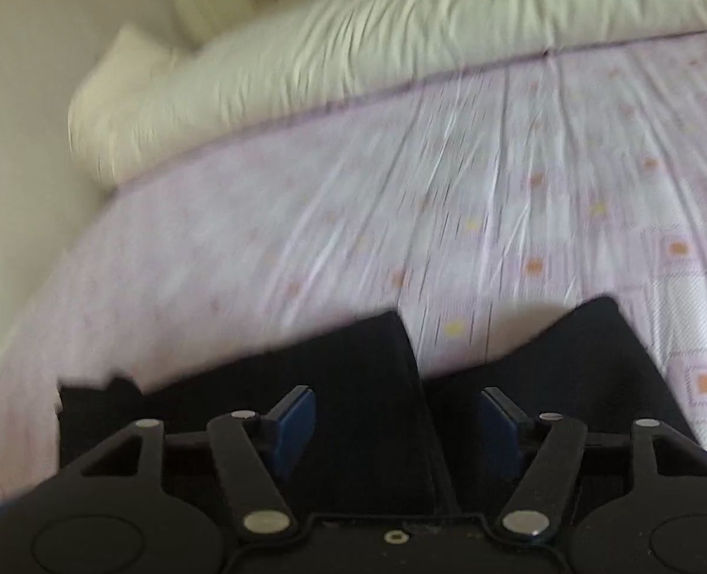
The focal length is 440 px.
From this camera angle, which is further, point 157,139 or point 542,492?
point 157,139

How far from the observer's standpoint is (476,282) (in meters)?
0.243

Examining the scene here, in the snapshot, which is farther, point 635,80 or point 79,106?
point 79,106

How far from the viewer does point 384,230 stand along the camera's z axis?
0.315 meters

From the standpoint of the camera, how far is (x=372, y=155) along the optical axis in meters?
0.407

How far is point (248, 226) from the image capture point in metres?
0.417

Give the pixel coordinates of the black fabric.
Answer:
(362, 374)

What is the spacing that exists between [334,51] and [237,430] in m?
0.484

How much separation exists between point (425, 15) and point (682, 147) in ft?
0.976

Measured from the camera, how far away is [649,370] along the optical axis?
14.6cm

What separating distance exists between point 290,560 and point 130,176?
0.871 m

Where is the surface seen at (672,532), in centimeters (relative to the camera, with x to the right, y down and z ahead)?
(4.4, 3.5, 4.4)

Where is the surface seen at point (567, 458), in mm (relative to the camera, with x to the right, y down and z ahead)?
(38, 31, 69)

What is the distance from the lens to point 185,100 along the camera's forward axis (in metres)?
0.604

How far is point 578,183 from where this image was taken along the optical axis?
257 millimetres

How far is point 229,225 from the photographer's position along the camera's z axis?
1.446 feet

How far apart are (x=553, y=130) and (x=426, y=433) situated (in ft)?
0.856

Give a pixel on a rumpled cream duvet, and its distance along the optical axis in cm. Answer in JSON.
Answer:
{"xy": [446, 19], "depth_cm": 39.5}
